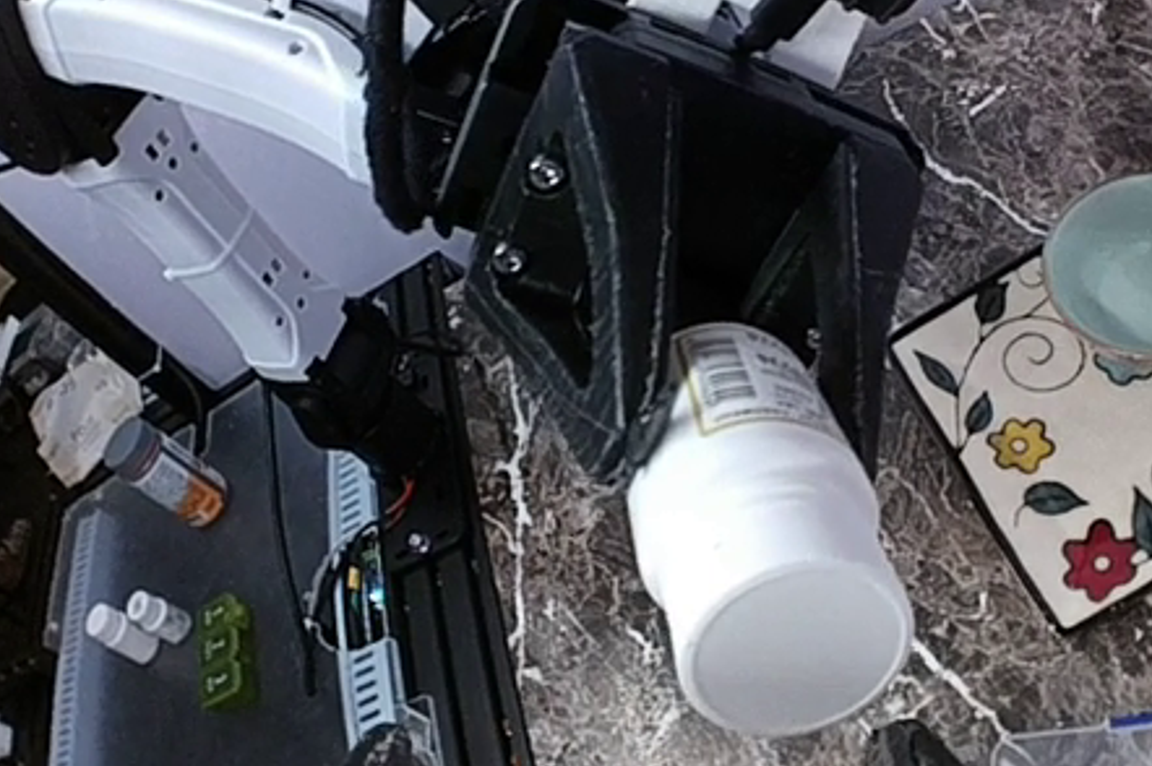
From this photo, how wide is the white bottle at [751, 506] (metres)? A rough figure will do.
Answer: 0.03
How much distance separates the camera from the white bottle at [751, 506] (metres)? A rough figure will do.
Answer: 0.10
